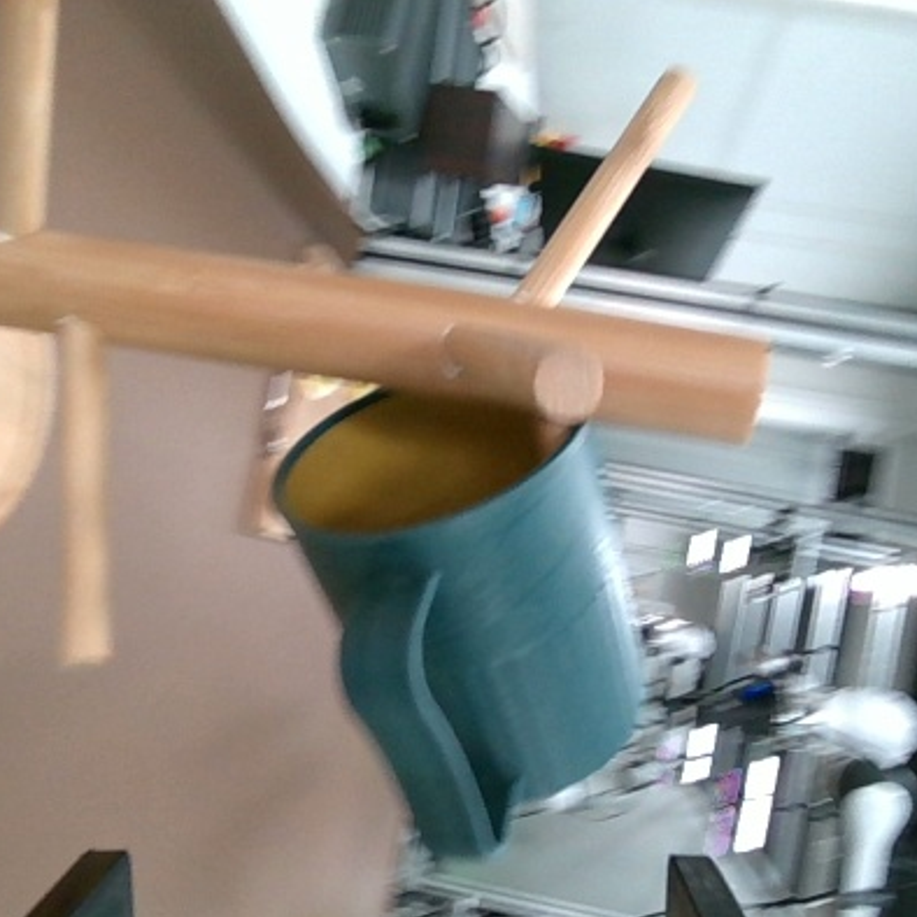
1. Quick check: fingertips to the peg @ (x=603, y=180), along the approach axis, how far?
About 6.3 cm.
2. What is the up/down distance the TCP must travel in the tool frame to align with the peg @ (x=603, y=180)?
Up by 14.0 cm.
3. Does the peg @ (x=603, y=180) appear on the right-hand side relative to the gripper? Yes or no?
Yes.
